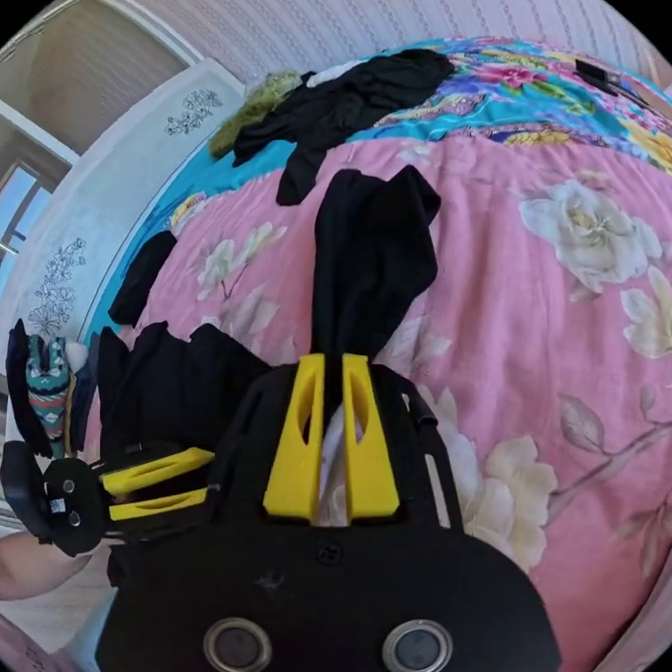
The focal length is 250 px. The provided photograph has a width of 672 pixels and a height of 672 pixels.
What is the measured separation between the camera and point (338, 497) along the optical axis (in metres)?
0.177

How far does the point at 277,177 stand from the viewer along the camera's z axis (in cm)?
43.7

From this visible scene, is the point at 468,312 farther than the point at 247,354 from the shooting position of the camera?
No

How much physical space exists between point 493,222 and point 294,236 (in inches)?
9.11

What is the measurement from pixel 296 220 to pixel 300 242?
4.9 centimetres

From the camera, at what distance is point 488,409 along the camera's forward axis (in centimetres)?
14.7

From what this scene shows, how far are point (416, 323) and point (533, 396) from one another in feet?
0.339

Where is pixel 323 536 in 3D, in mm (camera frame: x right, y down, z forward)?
(-3, 44, 44)

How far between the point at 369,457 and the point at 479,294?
0.527 ft

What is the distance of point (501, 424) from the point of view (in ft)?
0.456

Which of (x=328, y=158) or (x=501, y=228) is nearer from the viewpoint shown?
(x=501, y=228)

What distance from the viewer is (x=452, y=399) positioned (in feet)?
0.533

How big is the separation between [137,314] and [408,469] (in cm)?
69.9

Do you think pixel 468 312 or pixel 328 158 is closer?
pixel 468 312

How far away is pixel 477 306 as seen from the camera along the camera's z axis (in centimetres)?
17.2

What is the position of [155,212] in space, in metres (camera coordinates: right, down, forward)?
(-0.884, -0.630, 0.973)

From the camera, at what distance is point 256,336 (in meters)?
0.283

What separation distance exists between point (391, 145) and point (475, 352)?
328 mm

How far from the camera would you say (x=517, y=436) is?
0.430ft

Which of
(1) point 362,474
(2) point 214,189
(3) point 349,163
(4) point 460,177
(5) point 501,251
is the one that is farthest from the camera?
(2) point 214,189

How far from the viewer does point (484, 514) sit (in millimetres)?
121

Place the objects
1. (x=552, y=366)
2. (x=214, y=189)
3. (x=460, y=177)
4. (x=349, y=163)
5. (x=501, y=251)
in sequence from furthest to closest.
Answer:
(x=214, y=189)
(x=349, y=163)
(x=460, y=177)
(x=501, y=251)
(x=552, y=366)

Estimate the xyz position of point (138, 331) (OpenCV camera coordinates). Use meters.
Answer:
(-0.469, -0.020, 0.488)
